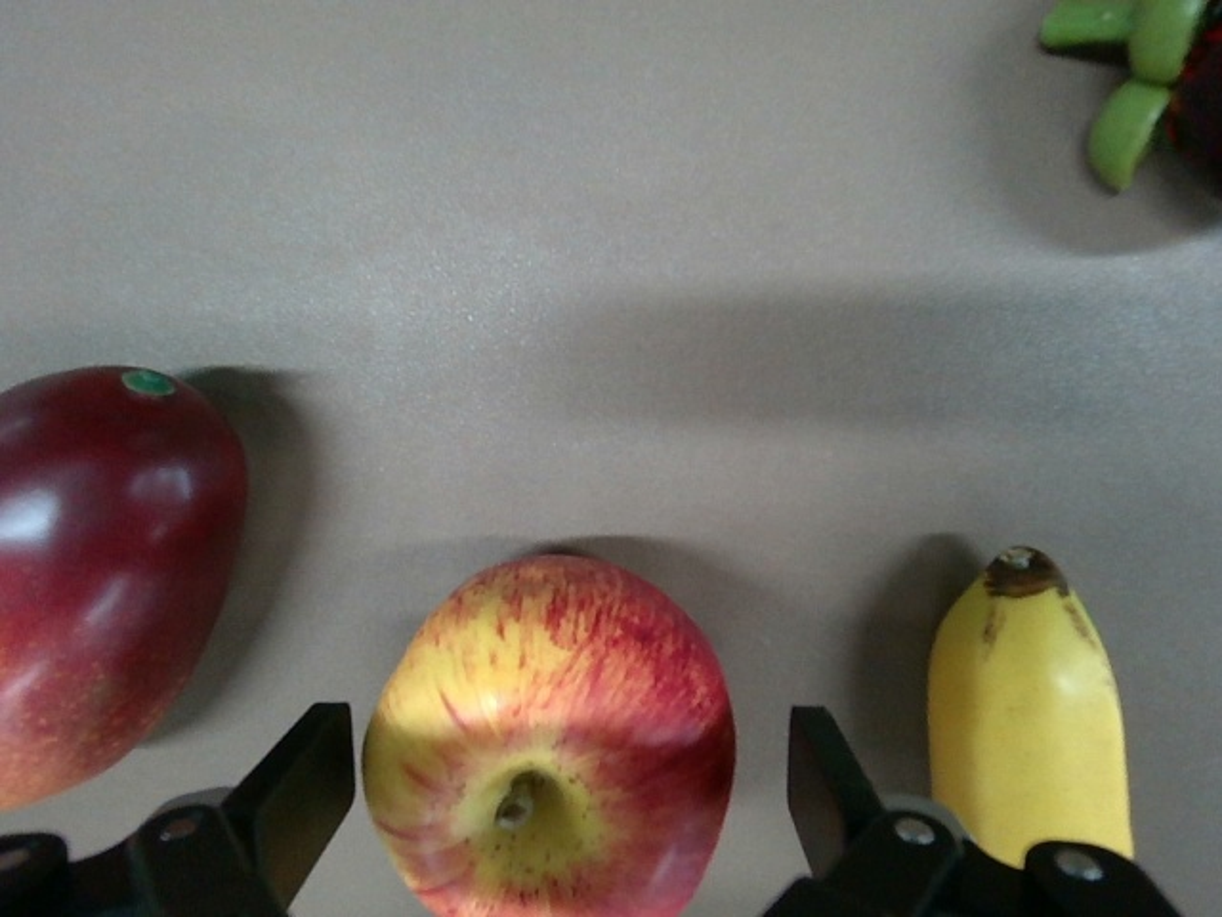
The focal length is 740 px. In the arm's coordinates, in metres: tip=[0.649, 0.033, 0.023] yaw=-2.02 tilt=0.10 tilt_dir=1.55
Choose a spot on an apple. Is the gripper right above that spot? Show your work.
Apple: at (548, 736)
Where the gripper would land: (570, 746)
Offset right in the image ~ 0.003 m
Offset up in the image ~ 0.020 m
Image right, in the arm's axes = (cos(yaw), sin(yaw)) = (cos(-2.02), sin(-2.02)) = (-0.434, -0.901)
Image up, in the arm's axes = (-sin(yaw), cos(yaw)) = (0.901, -0.434)
Move = offset right * image right + offset up * image up = 0.003 * (-0.434, -0.901) + 0.020 * (0.901, -0.434) = (0.017, -0.011) m
New position = tip + move = (0.649, 0.033) + (0.017, -0.011) = (0.666, 0.022) m
Distance to move = sqrt(0.017**2 + (-0.011)**2) = 0.02025 m
Lined up (within 0.02 m)? 0.02025 >= 0.02, so no
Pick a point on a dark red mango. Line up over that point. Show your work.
Dark red mango: at (96, 554)
Where the gripper would land: (570, 746)
Offset right in the image ~ -0.090 m
Offset up in the image ~ 0.049 m
Image right, in the arm's axes = (cos(yaw), sin(yaw)) = (cos(-2.02), sin(-2.02)) = (-0.434, -0.901)
Image up, in the arm's axes = (-sin(yaw), cos(yaw)) = (0.901, -0.434)
Move = offset right * image right + offset up * image up = -0.090 * (-0.434, -0.901) + 0.049 * (0.901, -0.434) = (0.083, 0.060) m
New position = tip + move = (0.649, 0.033) + (0.083, 0.060) = (0.732, 0.093) m
Distance to move = sqrt(0.083**2 + 0.060**2) = 0.102 m
Lined up before moving (within 0.02 m)? 0.102 >= 0.02, so no
